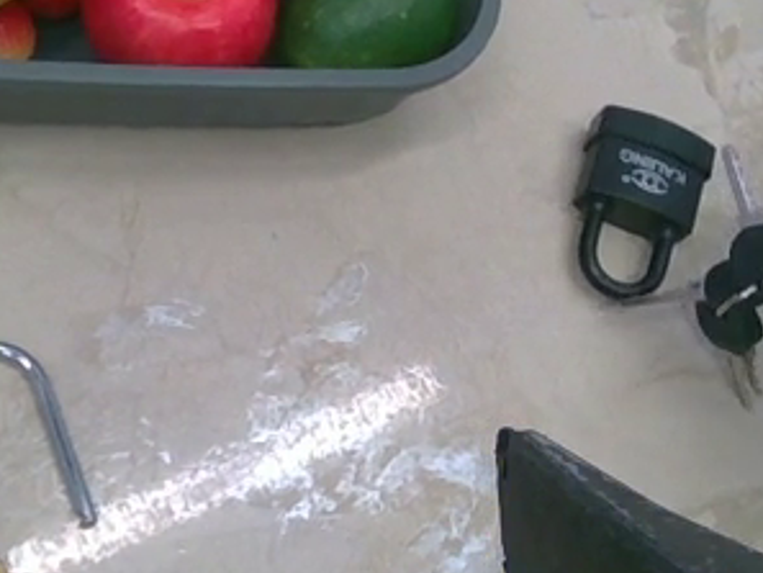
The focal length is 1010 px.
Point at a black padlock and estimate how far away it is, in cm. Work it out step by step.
Position in the image: (646, 170)
Endpoints: (578, 189), (693, 227)
Span in pixels = √((693 - 578)² + (227 - 189)²) = 121 px
Real span ≈ 5.4 cm
Depth = focal length · real span / span in pixels = 1010 · 5.4 / 121 = 45.1 cm
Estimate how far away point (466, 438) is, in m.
0.414
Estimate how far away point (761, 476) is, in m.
0.437
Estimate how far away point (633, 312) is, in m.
0.454
